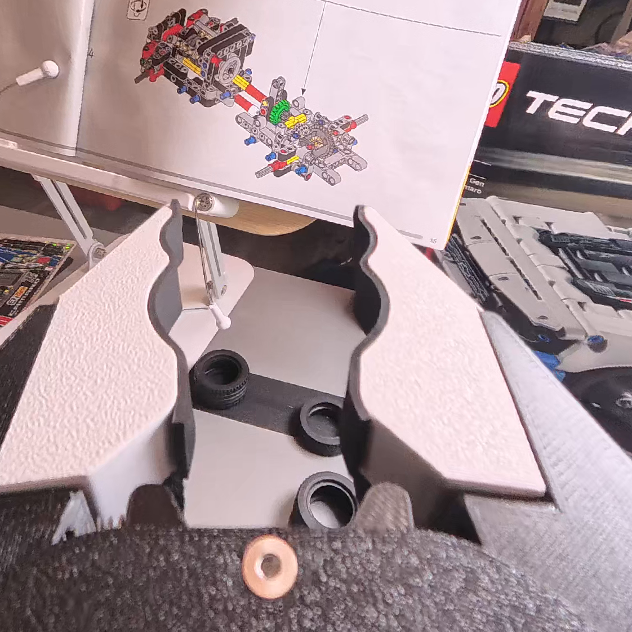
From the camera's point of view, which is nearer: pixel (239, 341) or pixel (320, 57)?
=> Pixel (320, 57)
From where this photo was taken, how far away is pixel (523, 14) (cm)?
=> 201.2 centimeters
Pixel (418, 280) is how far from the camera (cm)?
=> 10.3 centimeters
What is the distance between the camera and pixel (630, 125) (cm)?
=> 26.7 centimeters
